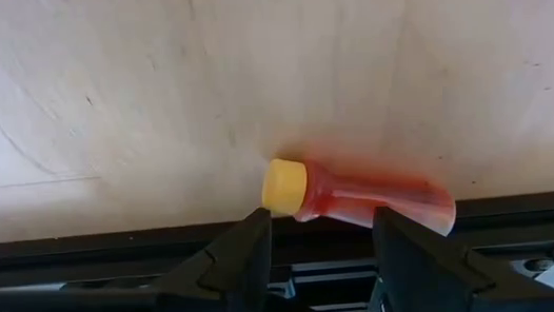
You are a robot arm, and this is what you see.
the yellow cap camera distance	103 millimeters.
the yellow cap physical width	13 millimeters.
